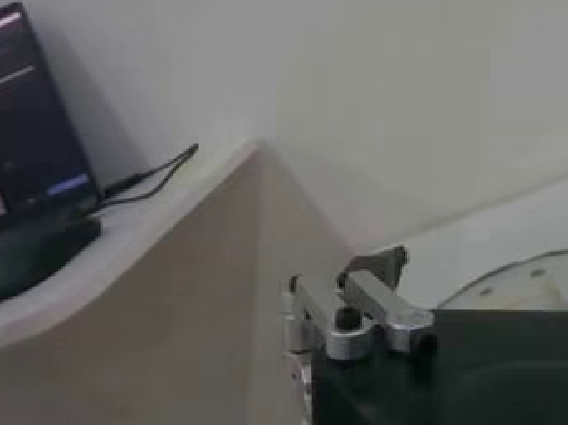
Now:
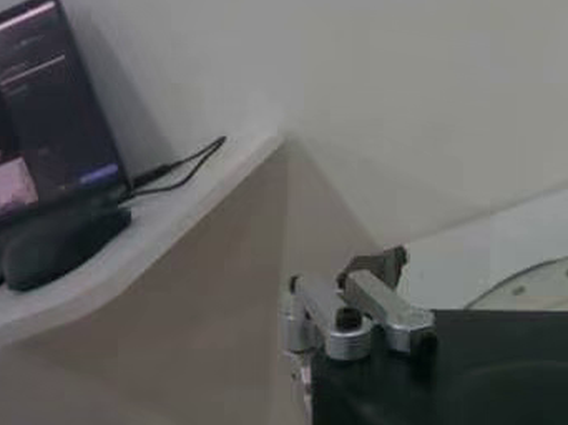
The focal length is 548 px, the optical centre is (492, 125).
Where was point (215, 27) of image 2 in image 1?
[185, 37]
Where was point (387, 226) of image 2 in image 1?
[359, 229]
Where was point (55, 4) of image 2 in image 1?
[21, 15]
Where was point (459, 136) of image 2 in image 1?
[430, 142]
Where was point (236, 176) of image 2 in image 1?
[208, 185]
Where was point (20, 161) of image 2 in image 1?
out of view
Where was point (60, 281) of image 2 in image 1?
[28, 293]
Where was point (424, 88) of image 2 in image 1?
[394, 95]
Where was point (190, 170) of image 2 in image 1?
[162, 179]
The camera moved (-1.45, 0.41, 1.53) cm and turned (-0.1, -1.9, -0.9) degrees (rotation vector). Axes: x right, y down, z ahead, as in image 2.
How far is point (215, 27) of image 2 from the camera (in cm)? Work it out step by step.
In image 1: (185, 37)
Lens distortion: small
With the camera's turn undone = (185, 37) rotated by (0.1, 1.9, 0.9) degrees = (210, 33)
Shift in y = 33 - 27 = 6 px, too small to triangulate
Depth ≈ 65.2 cm
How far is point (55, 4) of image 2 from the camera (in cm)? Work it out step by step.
In image 1: (21, 15)
Lens distortion: too large to triangulate
Depth ≈ 63.0 cm
